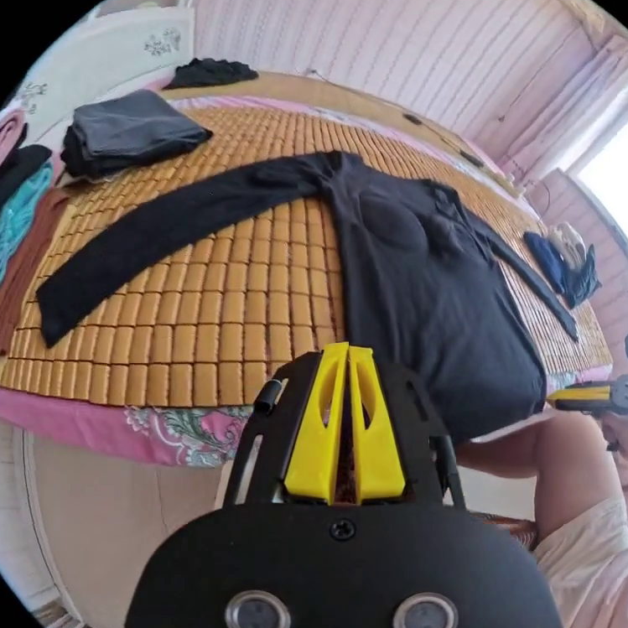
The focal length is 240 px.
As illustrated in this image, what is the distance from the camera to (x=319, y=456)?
0.06 m

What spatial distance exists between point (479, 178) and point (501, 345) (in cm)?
103.2

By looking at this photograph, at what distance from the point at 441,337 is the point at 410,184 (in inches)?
17.90

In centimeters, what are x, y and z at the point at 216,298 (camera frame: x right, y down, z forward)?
(-11.5, -1.9, 27.1)

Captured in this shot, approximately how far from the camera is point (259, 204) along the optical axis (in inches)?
14.06

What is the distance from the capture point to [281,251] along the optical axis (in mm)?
326

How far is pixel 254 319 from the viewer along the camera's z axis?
0.875 feet

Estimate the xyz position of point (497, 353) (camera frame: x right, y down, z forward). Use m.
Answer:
(0.319, 0.061, 0.327)

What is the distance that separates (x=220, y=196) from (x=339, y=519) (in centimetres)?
42.3

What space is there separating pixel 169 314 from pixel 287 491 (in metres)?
0.26

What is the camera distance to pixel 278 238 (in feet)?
1.10

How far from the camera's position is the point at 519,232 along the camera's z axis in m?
0.69

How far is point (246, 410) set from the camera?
8.61 inches

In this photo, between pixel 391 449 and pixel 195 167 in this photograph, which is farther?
pixel 195 167

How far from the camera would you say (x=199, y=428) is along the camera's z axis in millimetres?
211

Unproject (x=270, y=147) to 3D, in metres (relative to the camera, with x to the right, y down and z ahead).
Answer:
(-0.115, -0.393, 0.487)

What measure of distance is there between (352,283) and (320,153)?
0.38 meters

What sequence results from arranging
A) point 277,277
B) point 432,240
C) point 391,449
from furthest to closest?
1. point 432,240
2. point 277,277
3. point 391,449

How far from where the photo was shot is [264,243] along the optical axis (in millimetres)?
326

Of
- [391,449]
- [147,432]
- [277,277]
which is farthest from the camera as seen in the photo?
[277,277]

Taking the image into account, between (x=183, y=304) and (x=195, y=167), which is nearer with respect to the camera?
(x=183, y=304)

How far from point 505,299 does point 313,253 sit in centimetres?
42.5
